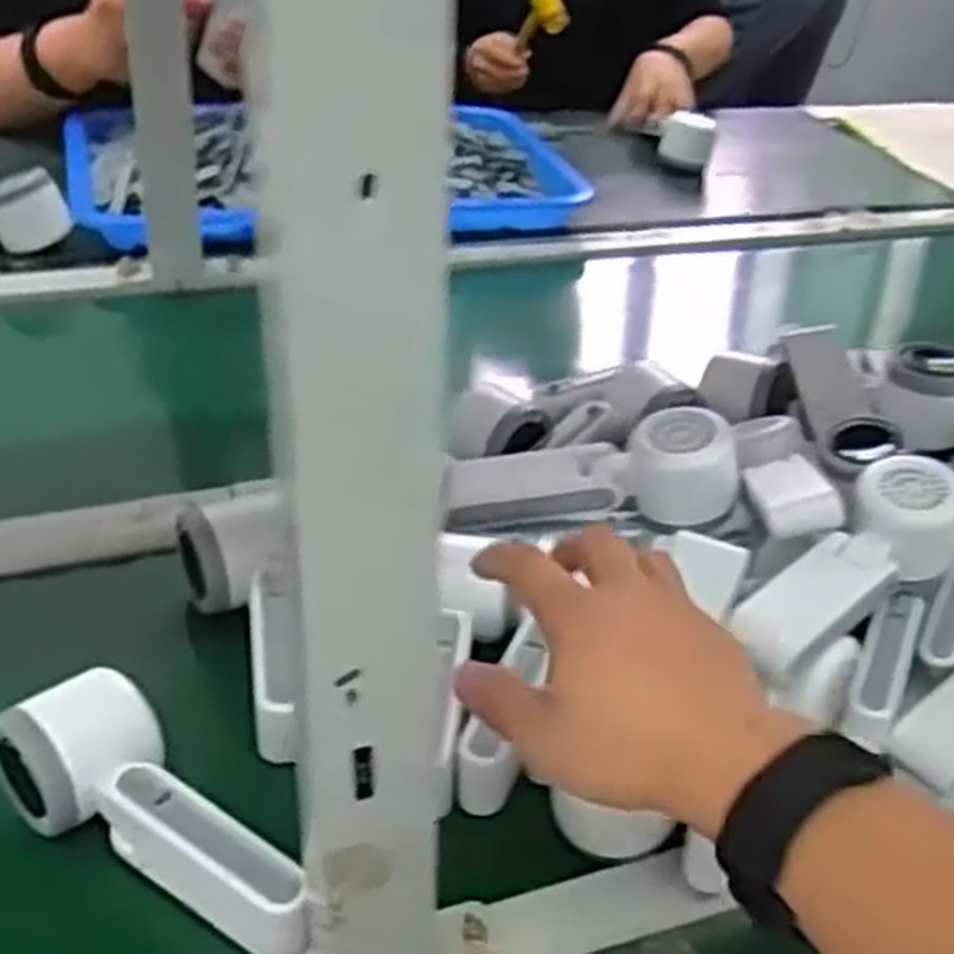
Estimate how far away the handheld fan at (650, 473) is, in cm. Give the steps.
Edge pixels: (449, 469), (737, 466)
Physical size ~ 16.3 cm
Size in pixels = sqrt((737 - 449)**2 + (469 - 466)**2) = 288 px
Focal length ~ 1170 px
Distance from the camera = focal length * physical size / size in pixels = 1170 * 16.3 / 288 = 66.2 cm
